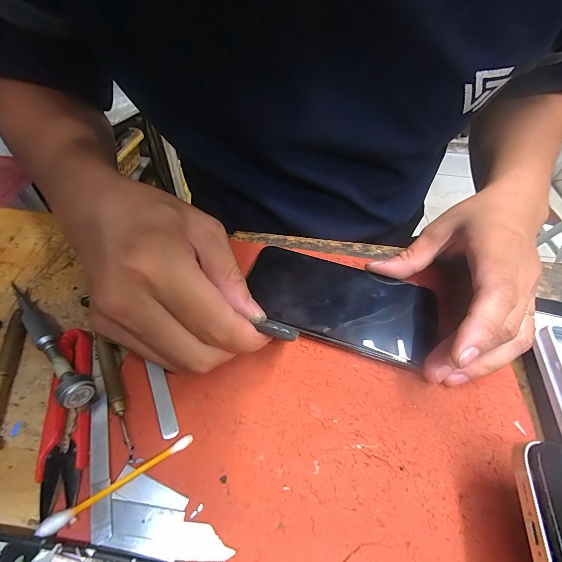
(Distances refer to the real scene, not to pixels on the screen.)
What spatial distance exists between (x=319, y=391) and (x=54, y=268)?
0.225 metres

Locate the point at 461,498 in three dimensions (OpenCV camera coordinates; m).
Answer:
(0.095, 0.114, 0.156)

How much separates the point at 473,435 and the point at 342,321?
3.94 inches

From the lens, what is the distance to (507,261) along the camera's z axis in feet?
0.567

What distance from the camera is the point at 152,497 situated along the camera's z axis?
0.148 metres

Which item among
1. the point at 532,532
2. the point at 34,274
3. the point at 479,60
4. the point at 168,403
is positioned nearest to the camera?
the point at 532,532

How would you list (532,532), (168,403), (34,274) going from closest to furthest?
(532,532) < (168,403) < (34,274)

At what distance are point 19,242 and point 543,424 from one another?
0.404 metres

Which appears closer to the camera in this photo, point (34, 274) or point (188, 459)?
point (188, 459)

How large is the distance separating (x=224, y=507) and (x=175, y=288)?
0.112 metres

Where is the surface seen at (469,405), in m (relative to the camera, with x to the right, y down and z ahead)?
(0.118, 0.078, 0.186)

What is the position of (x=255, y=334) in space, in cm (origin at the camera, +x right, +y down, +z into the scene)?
(-1.4, 2.9, 16.1)

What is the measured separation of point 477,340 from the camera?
6.06 inches

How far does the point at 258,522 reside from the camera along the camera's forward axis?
145 millimetres

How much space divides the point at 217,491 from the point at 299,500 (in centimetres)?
4.2

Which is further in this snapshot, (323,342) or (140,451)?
(323,342)

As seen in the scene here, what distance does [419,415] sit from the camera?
7.12 inches

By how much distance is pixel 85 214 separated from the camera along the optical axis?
17.1 centimetres

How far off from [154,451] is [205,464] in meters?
0.028

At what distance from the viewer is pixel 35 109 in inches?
9.15

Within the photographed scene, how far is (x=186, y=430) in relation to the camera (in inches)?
6.63

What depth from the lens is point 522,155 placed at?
262 millimetres

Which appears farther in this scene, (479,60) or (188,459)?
(479,60)
